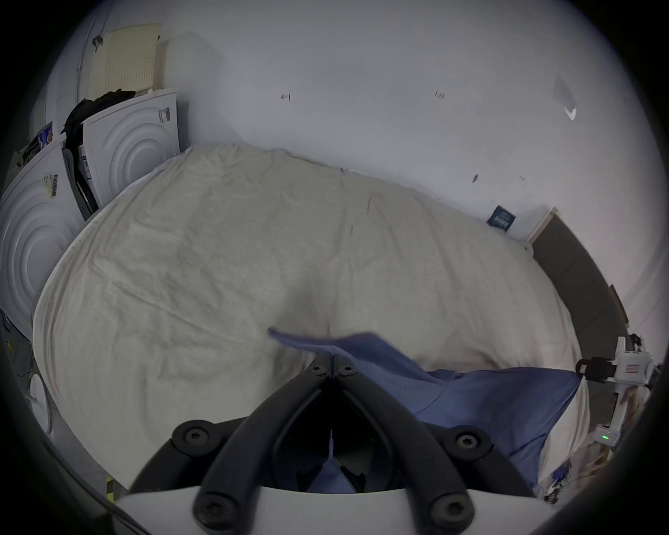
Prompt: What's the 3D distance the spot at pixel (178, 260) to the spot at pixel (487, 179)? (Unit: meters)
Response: I get 1.239 m.

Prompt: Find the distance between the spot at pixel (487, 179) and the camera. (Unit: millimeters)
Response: Close to 746 mm.

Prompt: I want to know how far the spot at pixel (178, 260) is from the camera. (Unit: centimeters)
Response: Close to 30.0 cm.

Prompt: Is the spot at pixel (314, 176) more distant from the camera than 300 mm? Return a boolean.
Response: true

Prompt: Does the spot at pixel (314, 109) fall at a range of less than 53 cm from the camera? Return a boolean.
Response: false

